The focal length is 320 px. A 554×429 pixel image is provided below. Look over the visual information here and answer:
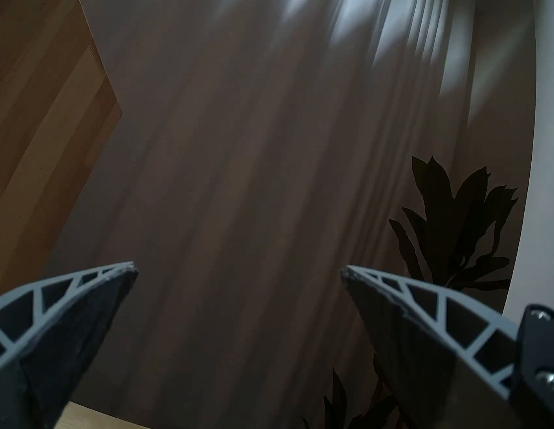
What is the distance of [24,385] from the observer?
0.174 feet

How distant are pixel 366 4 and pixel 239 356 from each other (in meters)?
1.507

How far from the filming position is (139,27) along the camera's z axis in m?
0.968

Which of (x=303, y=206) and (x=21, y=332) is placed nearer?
(x=21, y=332)

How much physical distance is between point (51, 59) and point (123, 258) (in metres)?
0.806

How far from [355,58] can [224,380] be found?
1283 millimetres

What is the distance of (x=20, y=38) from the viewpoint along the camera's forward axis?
0.479ft

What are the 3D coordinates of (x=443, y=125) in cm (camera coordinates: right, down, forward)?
(78.7, -40.4, 144.5)

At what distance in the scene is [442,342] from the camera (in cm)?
6.8

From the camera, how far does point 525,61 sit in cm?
137.3

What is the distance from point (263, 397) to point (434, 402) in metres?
1.081

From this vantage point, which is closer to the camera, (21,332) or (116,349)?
(21,332)

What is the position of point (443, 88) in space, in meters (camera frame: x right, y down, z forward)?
(0.819, -0.596, 1.473)

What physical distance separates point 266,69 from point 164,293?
0.852 meters

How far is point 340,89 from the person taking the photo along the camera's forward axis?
120.9cm

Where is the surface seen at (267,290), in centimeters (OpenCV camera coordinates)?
(-2.7, 24.6, 102.9)

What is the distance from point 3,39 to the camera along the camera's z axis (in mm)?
133

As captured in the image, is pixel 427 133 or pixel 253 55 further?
pixel 427 133

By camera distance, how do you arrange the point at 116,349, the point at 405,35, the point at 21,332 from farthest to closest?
the point at 405,35, the point at 116,349, the point at 21,332

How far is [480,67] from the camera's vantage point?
1607mm

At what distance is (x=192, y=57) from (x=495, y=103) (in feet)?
4.748

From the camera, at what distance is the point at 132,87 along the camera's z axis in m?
0.951

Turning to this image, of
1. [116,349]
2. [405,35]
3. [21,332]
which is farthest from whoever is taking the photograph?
[405,35]
